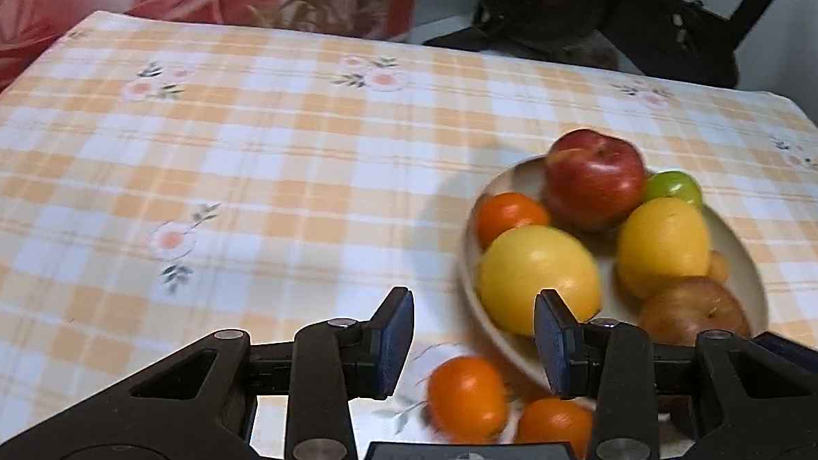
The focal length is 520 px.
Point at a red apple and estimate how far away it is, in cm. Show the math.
Position in the image: (594, 176)
Opposite edges: (544, 166), (643, 196)
Span in pixels = √((643 − 544)² + (196 − 166)²) = 103 px
Actual span ≈ 6.2 cm
Depth = focal length × actual span / span in pixels = 520 × 6.2 / 103 = 31.3 cm
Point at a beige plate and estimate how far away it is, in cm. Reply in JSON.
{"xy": [525, 176], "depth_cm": 33.2}
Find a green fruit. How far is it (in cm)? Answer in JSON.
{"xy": [675, 182], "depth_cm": 31.3}
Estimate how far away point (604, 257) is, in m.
0.311
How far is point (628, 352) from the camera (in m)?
0.090
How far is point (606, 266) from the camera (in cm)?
30.7
